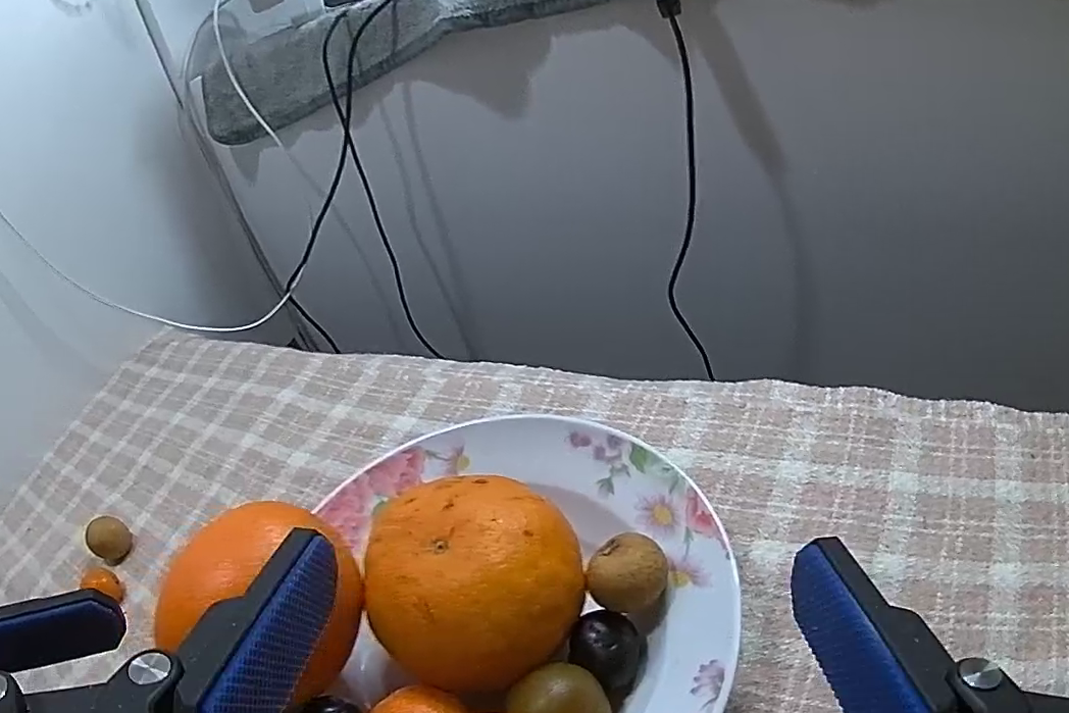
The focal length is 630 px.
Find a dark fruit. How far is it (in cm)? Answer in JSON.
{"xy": [603, 644], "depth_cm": 17.8}
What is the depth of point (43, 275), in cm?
40.6
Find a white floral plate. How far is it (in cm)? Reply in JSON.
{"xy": [608, 482], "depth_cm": 22.9}
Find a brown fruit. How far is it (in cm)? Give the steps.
Location: (625, 574)
Opposite edges: (599, 604), (657, 546)
Span in the image = √((657 - 599)² + (604 - 546)²) = 82 px
Real span ≈ 2.6 cm
Distance = focal length · real span / span in the image = 630 · 2.6 / 82 = 20.0 cm
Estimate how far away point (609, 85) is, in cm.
35.7
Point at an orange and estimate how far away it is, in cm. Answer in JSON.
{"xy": [472, 565], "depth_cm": 17.1}
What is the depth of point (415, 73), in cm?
40.3
